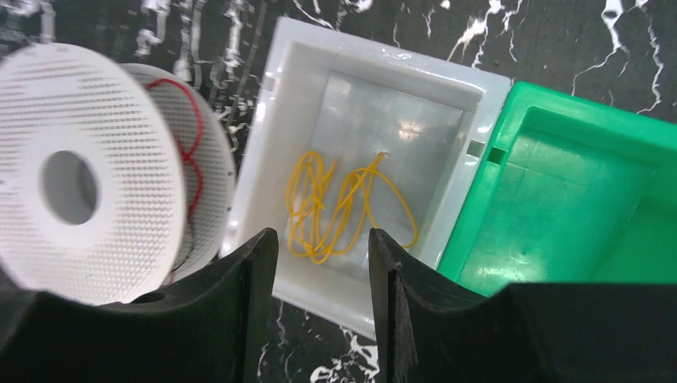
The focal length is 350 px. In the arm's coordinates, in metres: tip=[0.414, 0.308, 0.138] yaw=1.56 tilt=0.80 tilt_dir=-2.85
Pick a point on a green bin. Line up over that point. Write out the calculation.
Green bin: at (568, 219)
Where the gripper would land: (371, 201)
Gap right in the picture ≈ 0.133 m
Gap up in the picture ≈ -0.008 m
Picture right, in the arm's axes = (cos(yaw), sin(yaw)) = (cos(1.56), sin(1.56)) = (0.011, 1.000)
Picture up, in the arm's axes = (-sin(yaw), cos(yaw)) = (-1.000, 0.011)
Move = gap right · picture right + gap up · picture up = 0.133 · (0.011, 1.000) + (-0.008) · (-1.000, 0.011) = (0.009, 0.133) m
Target = tip + move = (0.414, 0.308) + (0.009, 0.133) = (0.423, 0.441) m
Distance to move = √(0.009² + 0.133²) = 0.133 m
Lined up already (within 0.02 m)? 0.133 ≥ 0.02, so no
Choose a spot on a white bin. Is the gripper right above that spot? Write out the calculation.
White bin: at (360, 99)
Where the gripper would land: (371, 201)
Gap right in the picture ≈ -0.008 m
Gap up in the picture ≈ 0.075 m
Picture right, in the arm's axes = (cos(yaw), sin(yaw)) = (cos(1.56), sin(1.56)) = (0.011, 1.000)
Picture up, in the arm's axes = (-sin(yaw), cos(yaw)) = (-1.000, 0.011)
Move = gap right · picture right + gap up · picture up = -0.008 · (0.011, 1.000) + 0.075 · (-1.000, 0.011) = (-0.075, -0.007) m
Target = tip + move = (0.414, 0.308) + (-0.075, -0.007) = (0.339, 0.301) m
Distance to move = √((-0.075)² + (-0.007)²) = 0.075 m
Lined up (within 0.02 m)? 0.075 ≥ 0.02, so no
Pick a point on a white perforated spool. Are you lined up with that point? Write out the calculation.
White perforated spool: at (78, 111)
Where the gripper would land: (371, 201)
Gap right in the picture ≈ -0.190 m
Gap up in the picture ≈ 0.065 m
Picture right, in the arm's axes = (cos(yaw), sin(yaw)) = (cos(1.56), sin(1.56)) = (0.011, 1.000)
Picture up, in the arm's axes = (-sin(yaw), cos(yaw)) = (-1.000, 0.011)
Move = gap right · picture right + gap up · picture up = -0.190 · (0.011, 1.000) + 0.065 · (-1.000, 0.011) = (-0.067, -0.189) m
Target = tip + move = (0.414, 0.308) + (-0.067, -0.189) = (0.347, 0.119) m
Distance to move = √((-0.067)² + (-0.189)²) = 0.201 m
Lined up (within 0.02 m)? 0.201 ≥ 0.02, so no
